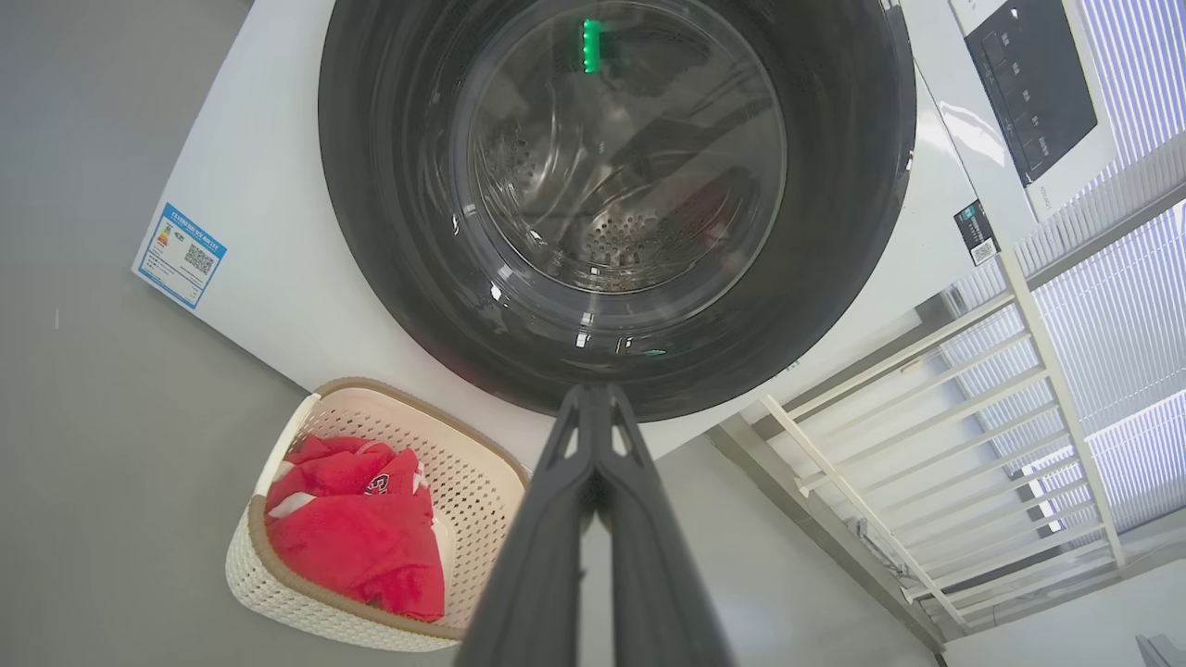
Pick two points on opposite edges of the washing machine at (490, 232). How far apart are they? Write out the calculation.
Physical span ~ 88.5 cm
Endpoints: (147, 232), (1028, 232)
Span in the image = 1028 - 147 = 881 px
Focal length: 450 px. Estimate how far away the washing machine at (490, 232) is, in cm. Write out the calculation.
Depth = focal length * physical span / span in the image = 450 * 88.5 / 881 = 45.2 cm
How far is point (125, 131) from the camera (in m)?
0.567
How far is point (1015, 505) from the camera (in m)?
1.680
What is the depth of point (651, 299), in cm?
48.3
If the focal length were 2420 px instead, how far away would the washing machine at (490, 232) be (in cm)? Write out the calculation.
Depth = focal length * physical span / span in the image = 2420 * 88.5 / 881 = 243.1 cm
